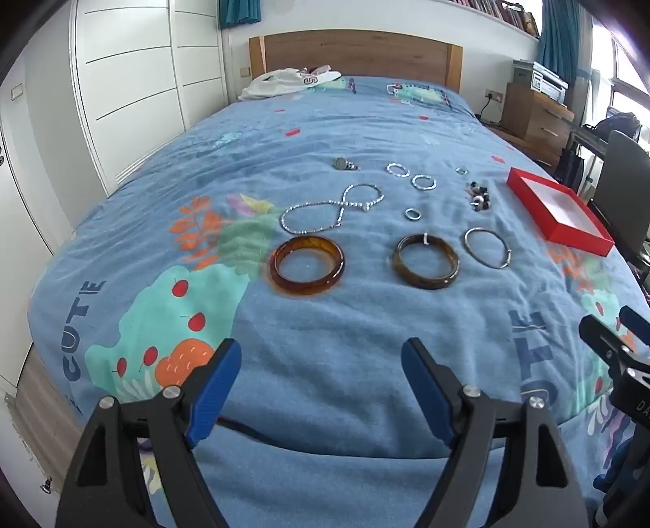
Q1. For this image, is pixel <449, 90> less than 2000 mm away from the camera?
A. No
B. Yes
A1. B

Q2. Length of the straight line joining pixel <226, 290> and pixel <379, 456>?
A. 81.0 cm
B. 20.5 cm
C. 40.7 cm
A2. B

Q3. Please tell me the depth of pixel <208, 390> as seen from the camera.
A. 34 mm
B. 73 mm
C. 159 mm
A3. B

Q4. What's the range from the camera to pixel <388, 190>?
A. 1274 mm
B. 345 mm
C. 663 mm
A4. B

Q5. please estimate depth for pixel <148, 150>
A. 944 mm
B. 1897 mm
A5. A

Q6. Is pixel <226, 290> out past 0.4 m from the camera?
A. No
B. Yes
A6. A

